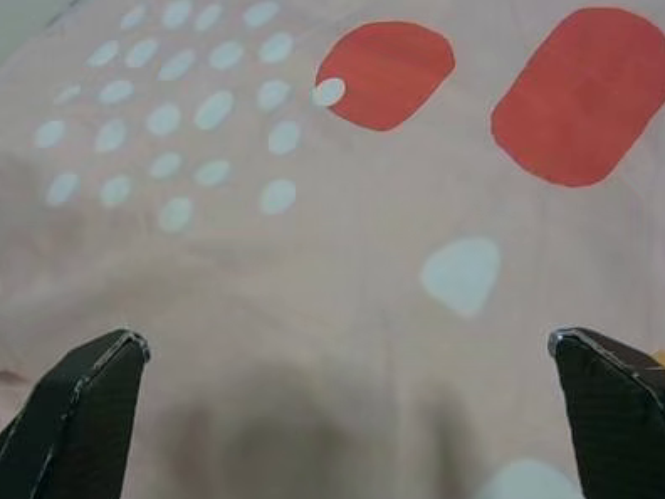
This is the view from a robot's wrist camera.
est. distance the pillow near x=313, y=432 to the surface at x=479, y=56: 143 millimeters
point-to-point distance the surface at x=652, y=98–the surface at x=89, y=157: 205 millimeters
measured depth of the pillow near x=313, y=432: 215 millimeters
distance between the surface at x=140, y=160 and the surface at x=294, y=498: 134 millimeters
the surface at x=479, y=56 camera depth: 249 millimeters
